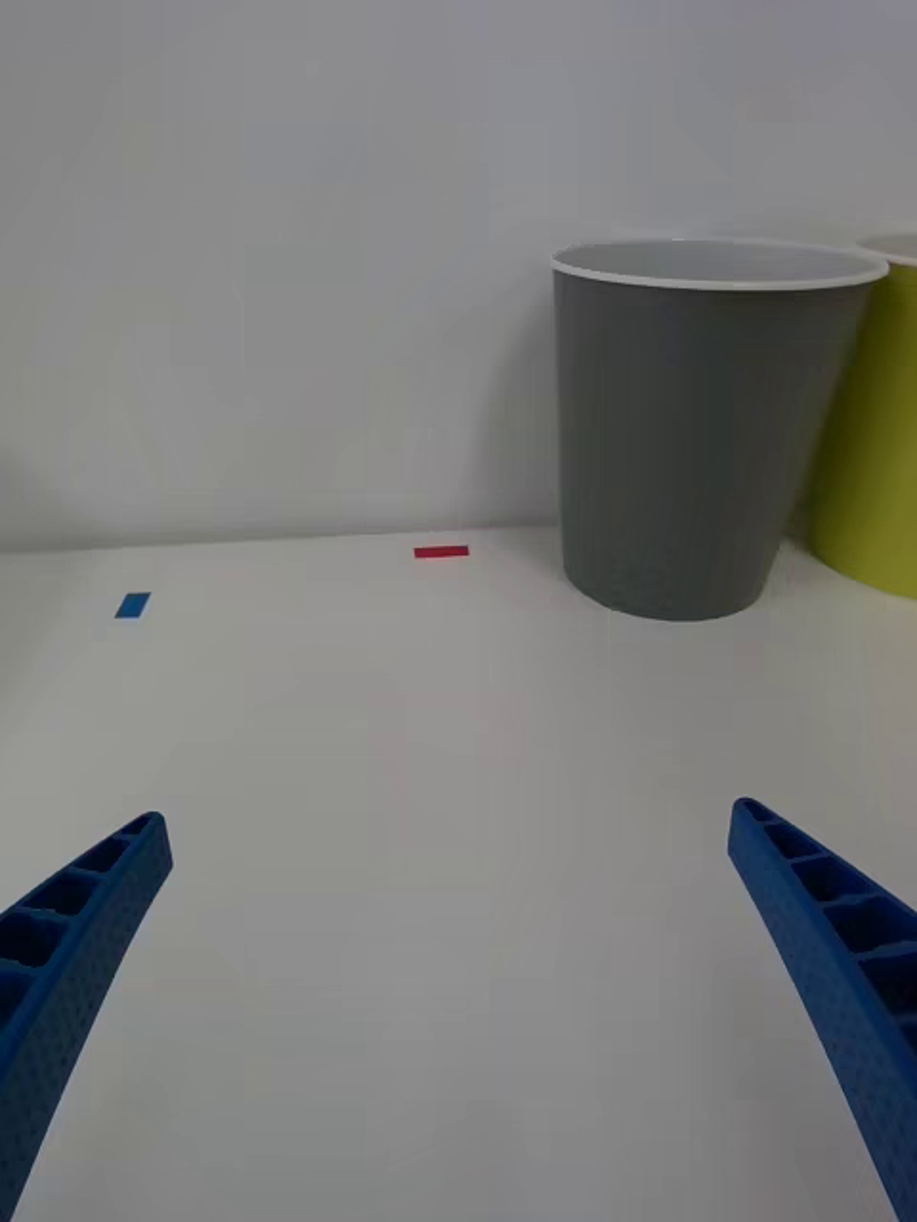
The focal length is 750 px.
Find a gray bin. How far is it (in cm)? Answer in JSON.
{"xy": [698, 442], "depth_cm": 46.0}
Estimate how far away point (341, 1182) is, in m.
0.235
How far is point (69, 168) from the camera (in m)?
0.509
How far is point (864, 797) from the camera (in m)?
0.393
